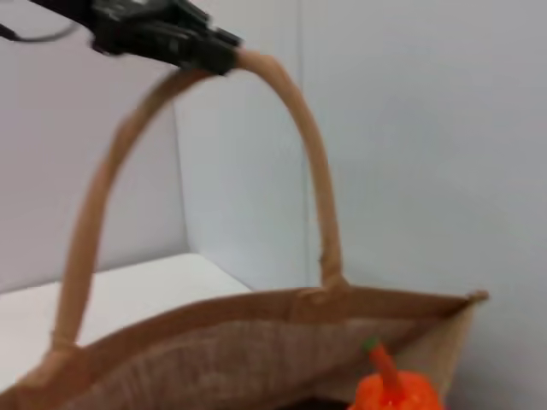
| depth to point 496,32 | 0.369 meters |
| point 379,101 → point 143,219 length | 0.595 meters |
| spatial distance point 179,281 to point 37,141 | 0.316 meters |
